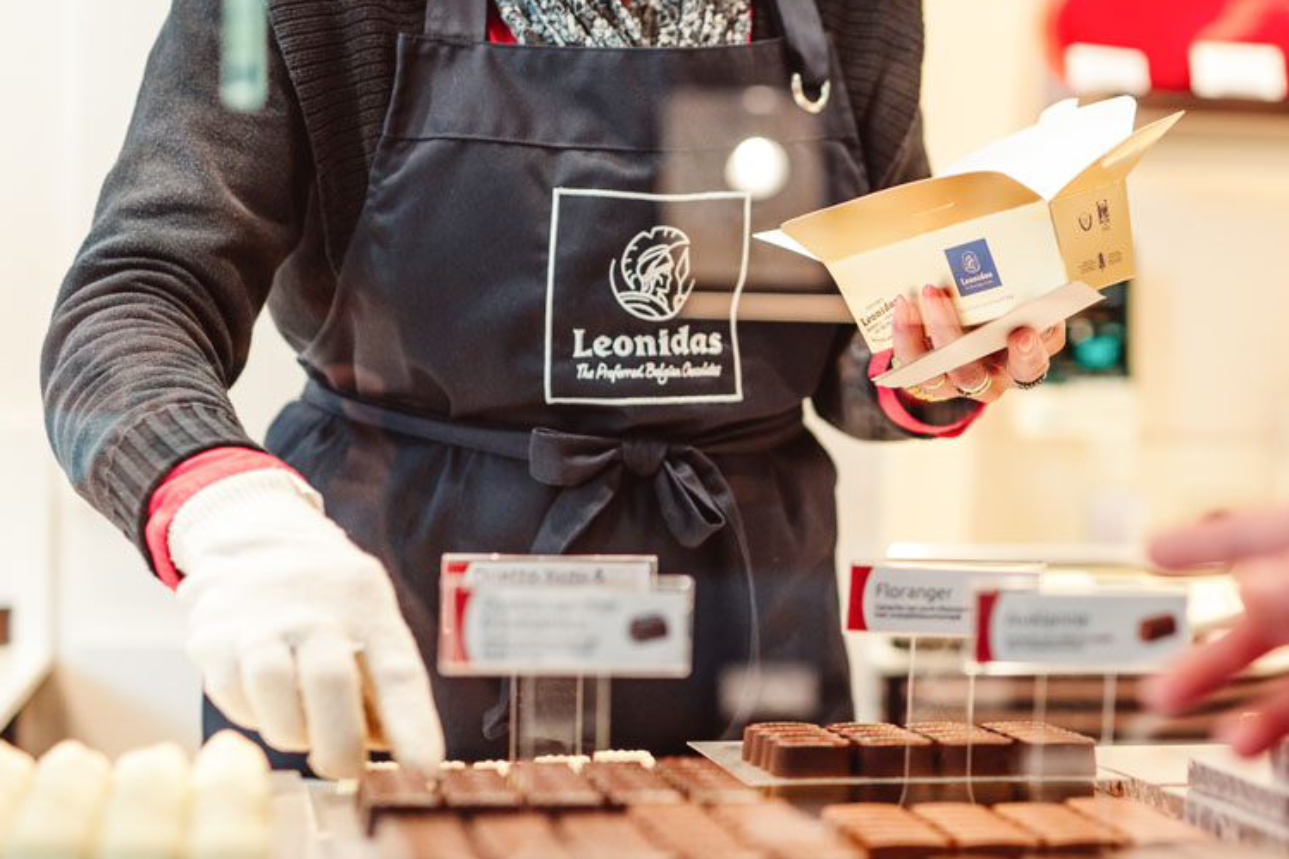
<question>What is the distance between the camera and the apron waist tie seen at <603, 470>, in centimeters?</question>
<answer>around 201.2 centimeters</answer>
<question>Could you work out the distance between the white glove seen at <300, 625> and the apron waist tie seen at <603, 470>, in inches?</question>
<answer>around 15.8 inches</answer>
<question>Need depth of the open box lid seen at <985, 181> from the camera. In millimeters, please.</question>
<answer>around 1834 millimeters</answer>
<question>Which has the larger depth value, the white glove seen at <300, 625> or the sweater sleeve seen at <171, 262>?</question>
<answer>the sweater sleeve</answer>
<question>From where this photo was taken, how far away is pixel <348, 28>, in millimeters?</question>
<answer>around 1958 millimeters</answer>
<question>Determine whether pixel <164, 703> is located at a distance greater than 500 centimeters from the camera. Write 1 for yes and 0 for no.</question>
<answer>0</answer>
